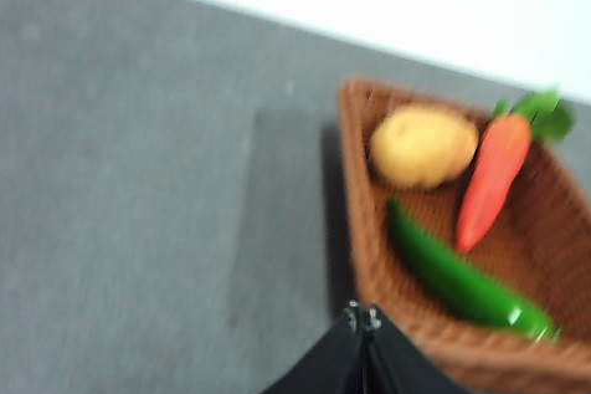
Query: Judging by the camera image, is 'the gripper is not to the left of the potato' true or false?
[A] true [B] false
Result: B
Query: If the photo is cropped starting at the upper edge, would the carrot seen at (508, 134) be removed before the dark-green pepper seen at (472, 295)?
[A] no [B] yes
Result: B
